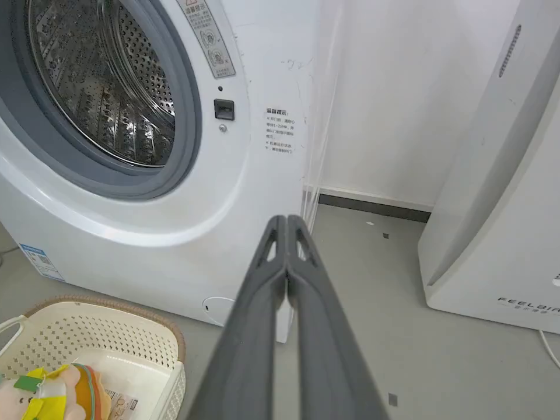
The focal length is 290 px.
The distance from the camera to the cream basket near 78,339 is 0.548 meters.
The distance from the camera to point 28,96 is 0.438 meters.
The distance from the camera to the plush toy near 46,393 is 0.401 meters.
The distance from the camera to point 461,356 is 0.594 meters.
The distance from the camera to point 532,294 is 0.551 meters.
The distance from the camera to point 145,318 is 0.480 meters.
